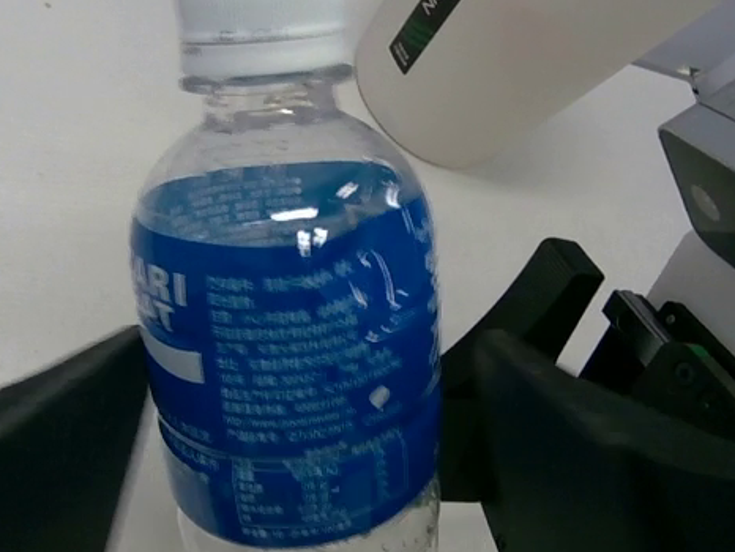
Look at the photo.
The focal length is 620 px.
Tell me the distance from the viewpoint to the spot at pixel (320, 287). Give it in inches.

The depth is 4.2 inches.

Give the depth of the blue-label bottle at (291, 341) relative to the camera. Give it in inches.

About 4.3 inches from the camera.

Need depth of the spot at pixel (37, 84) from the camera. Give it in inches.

14.9 inches, roughly.

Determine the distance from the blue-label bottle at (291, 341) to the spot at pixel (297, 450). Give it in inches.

I'd say 0.9 inches.

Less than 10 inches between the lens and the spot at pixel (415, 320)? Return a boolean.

true

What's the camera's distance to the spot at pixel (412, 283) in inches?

4.7 inches or so.

